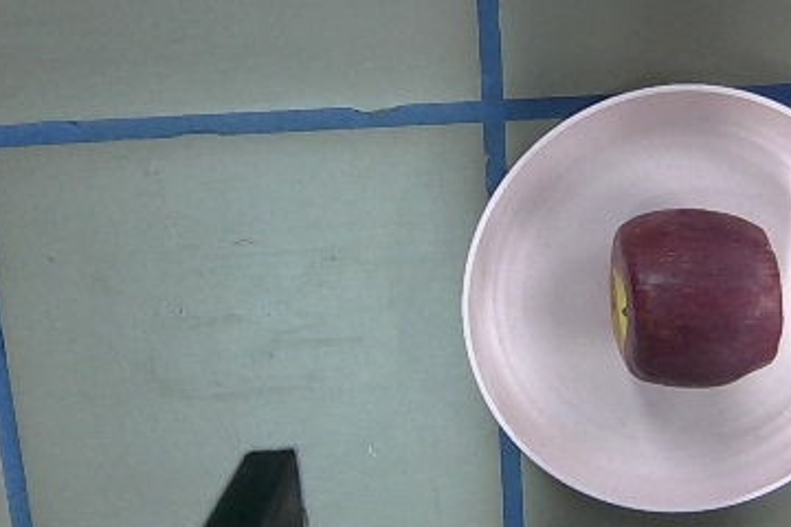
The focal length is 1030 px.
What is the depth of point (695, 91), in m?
0.440
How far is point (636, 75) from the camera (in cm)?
46.5
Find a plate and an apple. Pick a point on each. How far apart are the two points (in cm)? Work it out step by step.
Plate: at (640, 446), depth ≈ 49.0 cm
Apple: at (695, 273), depth ≈ 40.6 cm
Difference across the image ≈ 8.8 cm
Depth difference = 49.0 - 40.6 = 8.4 cm
Total distance = √(difference across the image² + depth difference²) = √(8.8² + 8.4²) = 12.2 cm
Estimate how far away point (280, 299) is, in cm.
48.1
